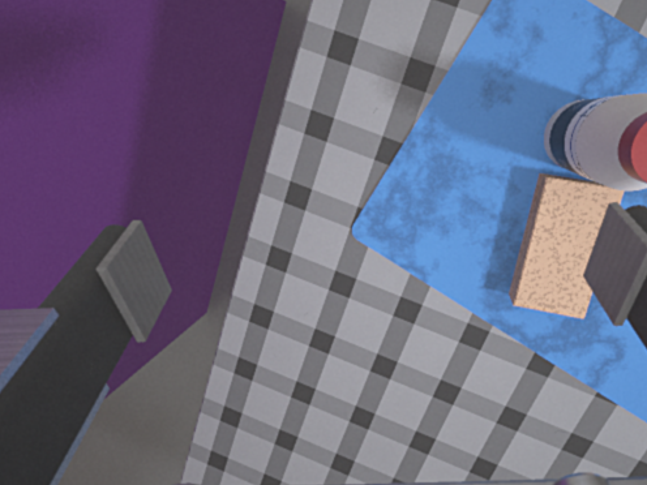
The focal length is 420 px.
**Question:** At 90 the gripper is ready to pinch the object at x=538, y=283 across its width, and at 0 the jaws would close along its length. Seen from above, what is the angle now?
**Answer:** Approximately 80°.

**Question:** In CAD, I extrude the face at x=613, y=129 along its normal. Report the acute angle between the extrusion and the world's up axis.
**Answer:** Approximately 69°.

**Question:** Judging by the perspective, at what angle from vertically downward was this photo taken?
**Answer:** Approximately 23°.

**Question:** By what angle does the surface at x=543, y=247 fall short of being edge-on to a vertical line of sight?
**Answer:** Approximately 90°.

